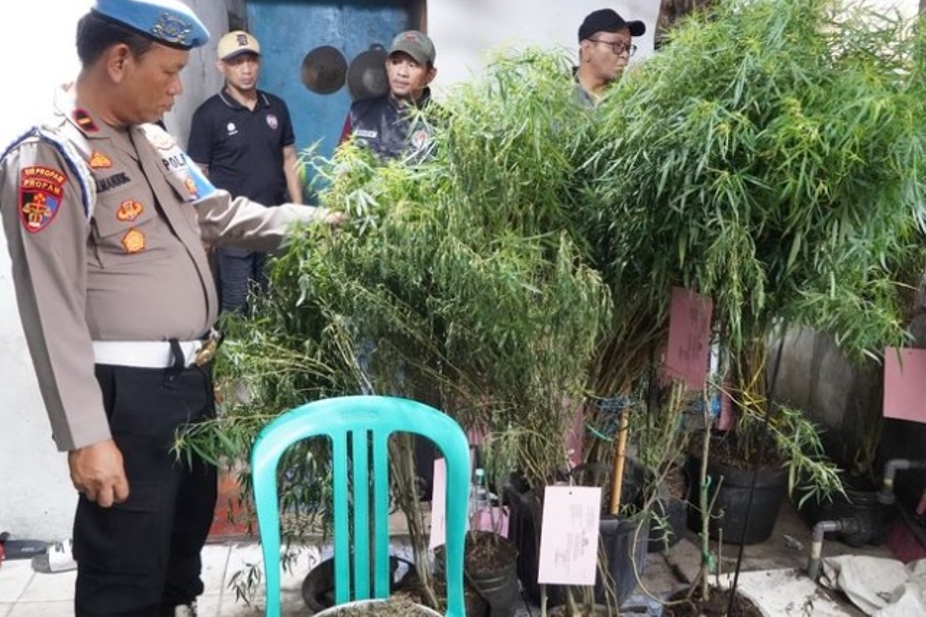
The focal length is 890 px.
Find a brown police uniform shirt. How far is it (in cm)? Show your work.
Position in the image: (113, 249)
Edge pixels: (61, 448), (148, 124)
Span in the image = √((148 - 61)² + (448 - 124)²) = 335 px
Physical span ≈ 60.0 cm
Distance from the camera = focal length × physical span / span in the image = 890 × 60.0 / 335 = 159.4 cm
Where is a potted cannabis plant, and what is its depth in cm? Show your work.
Position in the image: (432, 289)
Edge pixels: (246, 480), (575, 120)
Span in the image = √((575 - 246)² + (480 - 120)²) = 488 px
Physical span ≈ 84.2 cm
Distance from the camera = focal length × physical span / span in the image = 890 × 84.2 / 488 = 153.6 cm
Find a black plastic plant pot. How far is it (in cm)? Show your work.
Position in the image: (737, 500)
Edge pixels: (689, 493), (780, 509)
Span in the image = √((780 - 689)² + (509 - 493)²) = 92 px
Physical span ≈ 25.8 cm
Distance from the camera = focal length × physical span / span in the image = 890 × 25.8 / 92 = 249.6 cm
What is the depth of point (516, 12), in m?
3.375
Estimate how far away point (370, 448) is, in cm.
166.8
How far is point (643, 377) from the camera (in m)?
1.824
